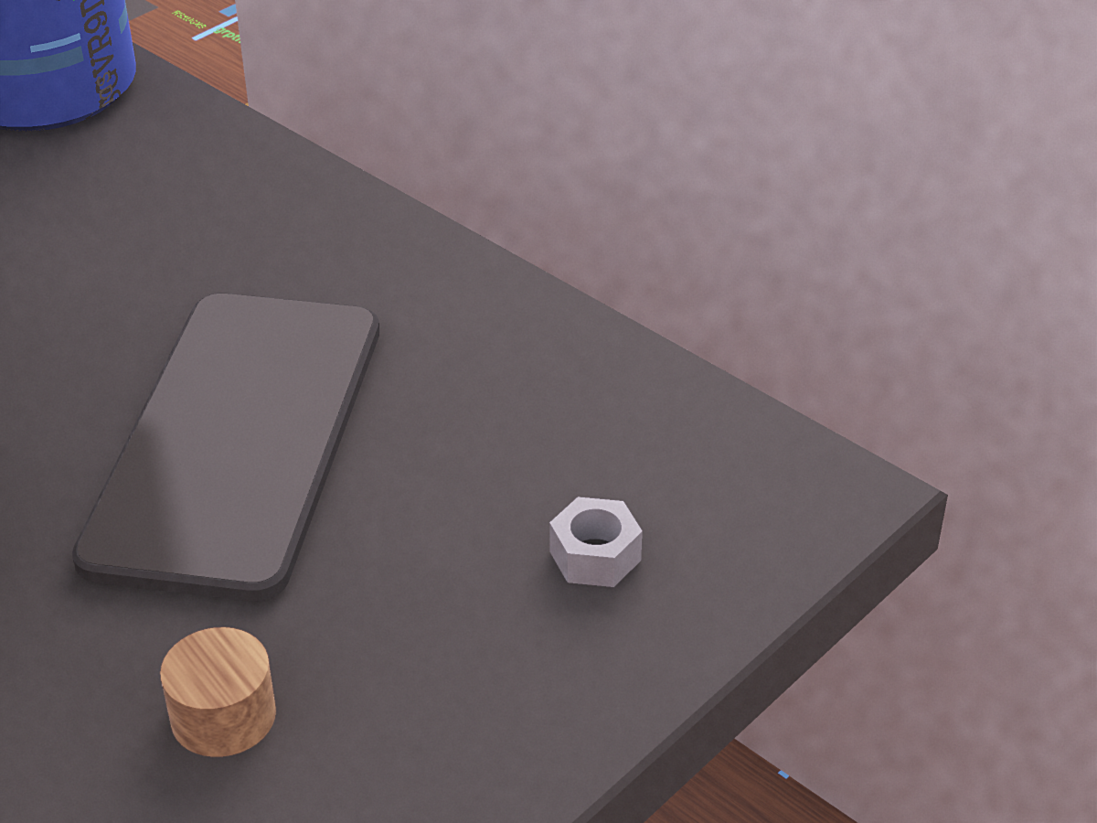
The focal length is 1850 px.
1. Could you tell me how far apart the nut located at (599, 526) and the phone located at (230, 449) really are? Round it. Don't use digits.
Thirteen centimetres.
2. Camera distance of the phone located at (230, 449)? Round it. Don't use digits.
Sixty-two centimetres.
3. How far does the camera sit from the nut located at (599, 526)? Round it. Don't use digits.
Sixty centimetres.
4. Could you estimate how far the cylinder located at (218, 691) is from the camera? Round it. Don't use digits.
Fifty-three centimetres.
